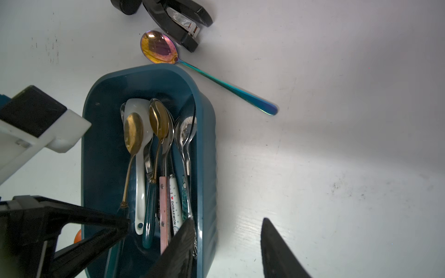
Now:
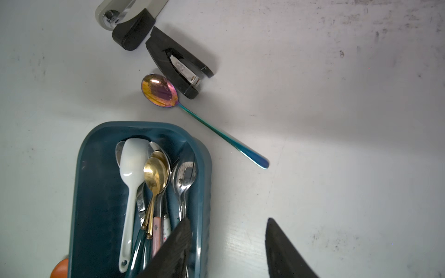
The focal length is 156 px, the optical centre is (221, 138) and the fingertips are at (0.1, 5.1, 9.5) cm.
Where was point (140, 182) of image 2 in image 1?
[145, 143]
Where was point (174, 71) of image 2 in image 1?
[171, 21]
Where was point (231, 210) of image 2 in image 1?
[238, 165]
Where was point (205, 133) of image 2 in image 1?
[207, 85]
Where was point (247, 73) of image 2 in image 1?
[249, 13]
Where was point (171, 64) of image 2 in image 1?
[167, 15]
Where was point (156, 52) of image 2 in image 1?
[151, 4]
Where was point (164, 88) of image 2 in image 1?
[162, 42]
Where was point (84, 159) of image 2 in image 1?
[88, 116]
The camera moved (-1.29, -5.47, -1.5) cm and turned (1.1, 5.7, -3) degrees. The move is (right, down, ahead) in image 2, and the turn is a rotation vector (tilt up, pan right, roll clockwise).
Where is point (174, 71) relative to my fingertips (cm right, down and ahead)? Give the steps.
Match in image 1: (171, 21)
Lens distortion: small
Without the rotation = (171, 21) rotated by (-1.1, -5.7, 3) degrees = (161, 19)
Shift in y = 19 - 71 = -52 px
Pixels from centre = 19 - 138 = -119 px
Depth = (focal length · move down - pixels from centre · move ahead) / shift = (156 · (-5.47) - (-119) · (-1.5)) / (-52) = (-853.32 - 178.5) / (-52) = -1031.82 / (-52) = 19.8 cm
Right of the camera ≈ -6.0 cm
Down from the camera ≈ -7.9 cm
From the fingertips = (right, down, depth) - fingertips = (-6.0, -7.9, 19.8) - (0.1, 5.1, 9.5) = (-6.1, -13.0, 10.3) cm
If I closed now, would that point be between the fingertips? no
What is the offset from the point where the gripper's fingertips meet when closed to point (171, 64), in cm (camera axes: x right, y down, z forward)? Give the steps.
Match in image 1: (167, 15)
Lens distortion: small
Without the rotation = (167, 15) rotated by (-1.1, -5.7, 3) degrees = (157, 12)
Shift in y = 12 - 64 = -52 px
Pixels from centre = 12 - 138 = -126 px
Depth = (focal length · move down - pixels from centre · move ahead) / shift = (156 · (-5.47) - (-126) · (-1.5)) / (-52) = (-853.32 - 189) / (-52) = -1042.32 / (-52) = 20.0 cm
Right of the camera ≈ -6.4 cm
Down from the camera ≈ -8.9 cm
From the fingertips = (right, down, depth) - fingertips = (-6.4, -8.9, 20.0) - (0.1, 5.1, 9.5) = (-6.5, -14.0, 10.5) cm
If I closed now, would that point be between the fingertips? no
